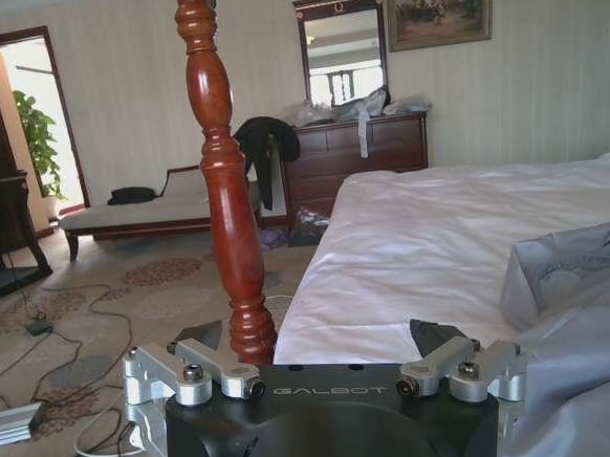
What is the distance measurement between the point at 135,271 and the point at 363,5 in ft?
9.134

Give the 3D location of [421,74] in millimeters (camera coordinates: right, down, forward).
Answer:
(990, -1302, 3528)

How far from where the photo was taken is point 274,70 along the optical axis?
144.77 inches

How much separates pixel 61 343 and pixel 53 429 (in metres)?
0.741

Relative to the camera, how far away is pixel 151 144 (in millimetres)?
3993

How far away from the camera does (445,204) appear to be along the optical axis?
1094 millimetres

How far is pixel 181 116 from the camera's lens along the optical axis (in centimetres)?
389.0

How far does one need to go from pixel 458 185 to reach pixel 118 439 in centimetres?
136.4

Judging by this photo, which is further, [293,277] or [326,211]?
[326,211]

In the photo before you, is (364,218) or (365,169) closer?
(364,218)

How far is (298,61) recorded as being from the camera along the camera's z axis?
3.631 meters

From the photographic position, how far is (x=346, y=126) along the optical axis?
127.28 inches

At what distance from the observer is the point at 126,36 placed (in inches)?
148.84

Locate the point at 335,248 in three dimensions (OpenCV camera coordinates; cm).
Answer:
(6.3, 4.2, 84.4)

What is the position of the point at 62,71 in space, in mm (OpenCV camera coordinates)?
(-2361, -1527, 3952)

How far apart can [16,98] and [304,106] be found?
3786mm

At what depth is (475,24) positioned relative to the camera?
3.374 meters

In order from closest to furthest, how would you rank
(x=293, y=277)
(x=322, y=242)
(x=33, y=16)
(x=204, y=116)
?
(x=204, y=116)
(x=322, y=242)
(x=293, y=277)
(x=33, y=16)

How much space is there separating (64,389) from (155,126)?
2.913m

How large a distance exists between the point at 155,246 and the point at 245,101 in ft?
5.107

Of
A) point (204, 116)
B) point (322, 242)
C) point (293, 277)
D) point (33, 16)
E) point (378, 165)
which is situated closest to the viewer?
point (204, 116)

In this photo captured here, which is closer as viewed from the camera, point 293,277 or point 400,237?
point 400,237

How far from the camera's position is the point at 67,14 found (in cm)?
381.1
